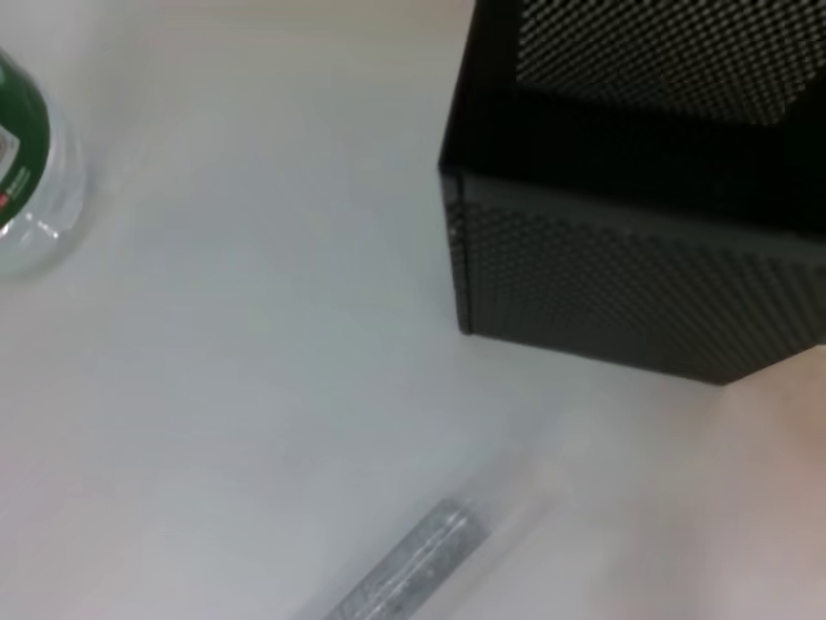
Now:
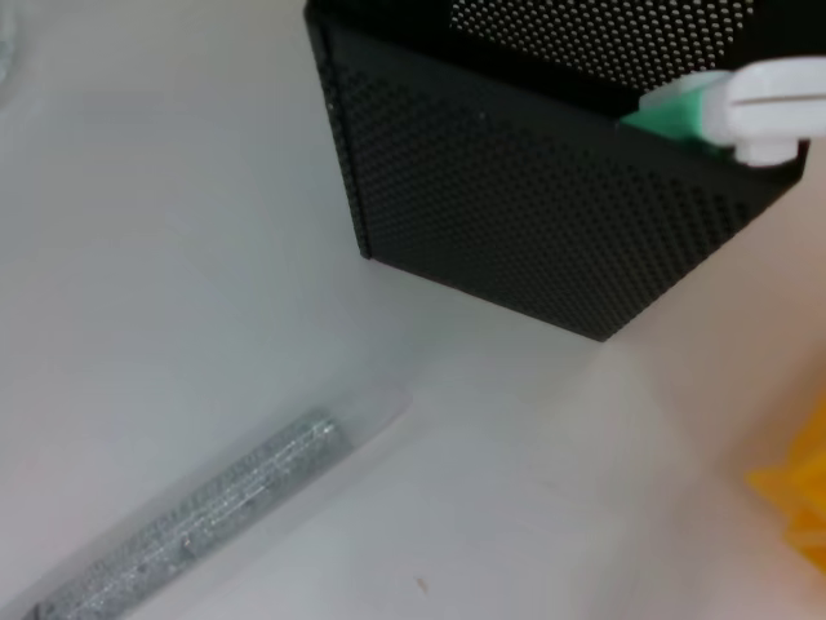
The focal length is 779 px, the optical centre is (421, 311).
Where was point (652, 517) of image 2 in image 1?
[808, 563]
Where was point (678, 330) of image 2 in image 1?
[801, 362]
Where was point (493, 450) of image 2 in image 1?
[631, 515]
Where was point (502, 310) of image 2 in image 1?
[615, 368]
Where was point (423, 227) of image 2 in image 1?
[537, 312]
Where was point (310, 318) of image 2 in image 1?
[421, 405]
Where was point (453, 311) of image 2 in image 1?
[564, 377]
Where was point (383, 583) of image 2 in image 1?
out of view
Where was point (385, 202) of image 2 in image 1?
[497, 295]
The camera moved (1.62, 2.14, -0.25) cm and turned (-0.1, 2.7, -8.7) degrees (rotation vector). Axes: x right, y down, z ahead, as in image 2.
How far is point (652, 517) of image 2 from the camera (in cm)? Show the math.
Match in image 1: (808, 563)
Lens distortion: small
Without the rotation = (808, 563) rotated by (0.1, -2.7, 8.7) degrees = (722, 608)
Shift in y = 608 - 517 = 91 px
Pixels from centre = 608 - 311 = 297 px
Depth = (focal length * move down - pixels from centre * move ahead) / shift = (779 * 2.14 - 297 * (-0.25)) / 91 = (1667.06 - (-74.25)) / 91 = 1741.31 / 91 = 19.1 cm
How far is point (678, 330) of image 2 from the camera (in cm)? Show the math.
Match in image 1: (801, 362)
Lens distortion: small
Without the rotation = (801, 362) rotated by (0.1, -2.7, 8.7) degrees = (745, 413)
Shift in y = 413 - 330 = 83 px
Pixels from centre = 413 - 311 = 102 px
Depth = (focal length * move down - pixels from centre * move ahead) / shift = (779 * 2.14 - 102 * (-0.25)) / 83 = (1667.06 - (-25.5)) / 83 = 1692.56 / 83 = 20.4 cm
